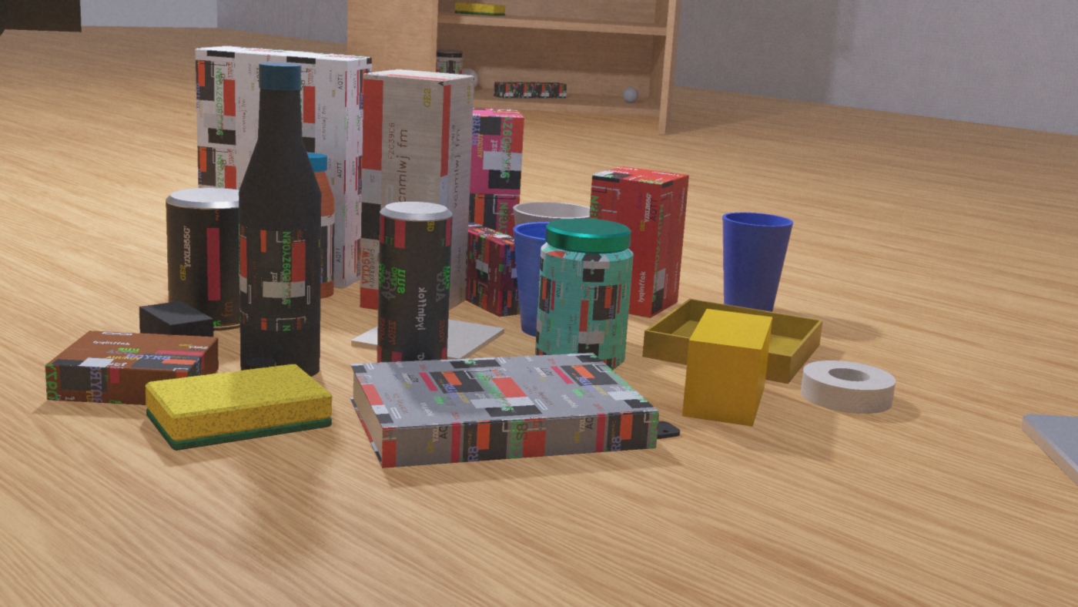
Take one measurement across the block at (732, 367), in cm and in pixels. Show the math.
Actual span ≈ 5.6 cm
Edges: (687, 362), (766, 372)
Span in the image = √((766 − 687)² + (372 − 362)²) = 80 px
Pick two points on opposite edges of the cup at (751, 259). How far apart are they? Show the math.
Actual span ≈ 5.7 cm
Edges: (723, 255), (782, 265)
Span in the image = √((782 − 723)² + (265 − 255)²) = 60 px
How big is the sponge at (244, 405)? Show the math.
Actual span ≈ 11.9 cm
Edges: (149, 418), (331, 395)
Span in the image = √((331 − 149)² + (418 − 395)²) = 183 px
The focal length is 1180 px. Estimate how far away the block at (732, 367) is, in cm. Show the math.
Depth = focal length × actual span ÷ span in the image = 1180 × 5.6 ÷ 80 = 82.6 cm
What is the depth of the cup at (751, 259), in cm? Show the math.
Depth = focal length × actual span ÷ span in the image = 1180 × 5.7 ÷ 60 = 112.1 cm
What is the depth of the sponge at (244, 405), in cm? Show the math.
Depth = focal length × actual span ÷ span in the image = 1180 × 11.9 ÷ 183 = 76.7 cm
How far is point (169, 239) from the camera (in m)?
0.981
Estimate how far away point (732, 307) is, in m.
1.076
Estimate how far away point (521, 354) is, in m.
0.976
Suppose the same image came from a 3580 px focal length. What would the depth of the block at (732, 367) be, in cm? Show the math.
Depth = focal length × actual span ÷ span in the image = 3580 × 5.6 ÷ 80 = 250.6 cm
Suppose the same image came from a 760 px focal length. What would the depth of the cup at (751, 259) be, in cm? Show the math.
Depth = focal length × actual span ÷ span in the image = 760 × 5.7 ÷ 60 = 72.2 cm
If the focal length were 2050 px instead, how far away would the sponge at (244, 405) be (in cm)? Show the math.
Depth = focal length × actual span ÷ span in the image = 2050 × 11.9 ÷ 183 = 133.3 cm
